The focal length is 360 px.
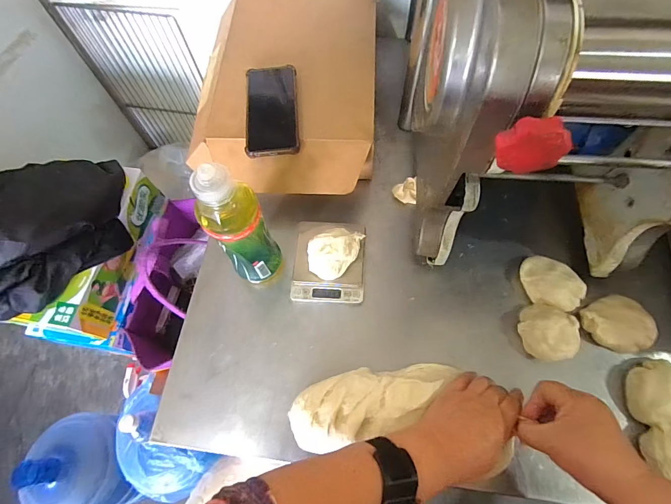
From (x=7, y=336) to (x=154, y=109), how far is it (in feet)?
3.41

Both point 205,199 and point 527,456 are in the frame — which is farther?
point 527,456

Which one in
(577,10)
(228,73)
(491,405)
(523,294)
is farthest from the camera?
(228,73)

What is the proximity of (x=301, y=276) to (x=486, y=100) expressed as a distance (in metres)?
0.35

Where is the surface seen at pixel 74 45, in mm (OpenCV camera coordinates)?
(-634, -501, 883)

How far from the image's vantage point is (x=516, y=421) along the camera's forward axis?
0.38 m

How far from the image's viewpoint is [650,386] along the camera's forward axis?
431 millimetres

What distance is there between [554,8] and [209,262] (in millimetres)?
499

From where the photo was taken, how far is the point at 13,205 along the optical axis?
0.62 meters

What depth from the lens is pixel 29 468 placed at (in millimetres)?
767

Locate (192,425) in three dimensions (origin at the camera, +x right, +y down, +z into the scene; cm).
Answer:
(-18.1, 22.1, 46.2)

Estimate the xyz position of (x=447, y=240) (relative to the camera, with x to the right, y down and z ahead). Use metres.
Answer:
(0.147, -0.015, 0.477)

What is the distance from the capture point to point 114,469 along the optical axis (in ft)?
2.79

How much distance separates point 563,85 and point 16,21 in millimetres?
1010

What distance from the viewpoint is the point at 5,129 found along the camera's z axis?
72.4 centimetres

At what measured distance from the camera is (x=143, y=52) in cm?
89.6

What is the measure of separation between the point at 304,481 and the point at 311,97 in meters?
0.51

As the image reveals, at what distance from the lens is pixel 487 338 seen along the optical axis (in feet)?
1.62

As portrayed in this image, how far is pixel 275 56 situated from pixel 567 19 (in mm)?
475

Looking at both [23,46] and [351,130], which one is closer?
[351,130]

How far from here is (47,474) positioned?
2.618ft

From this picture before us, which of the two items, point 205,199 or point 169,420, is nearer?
point 205,199

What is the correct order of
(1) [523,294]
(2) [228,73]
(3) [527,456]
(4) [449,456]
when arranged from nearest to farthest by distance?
(4) [449,456]
(3) [527,456]
(1) [523,294]
(2) [228,73]
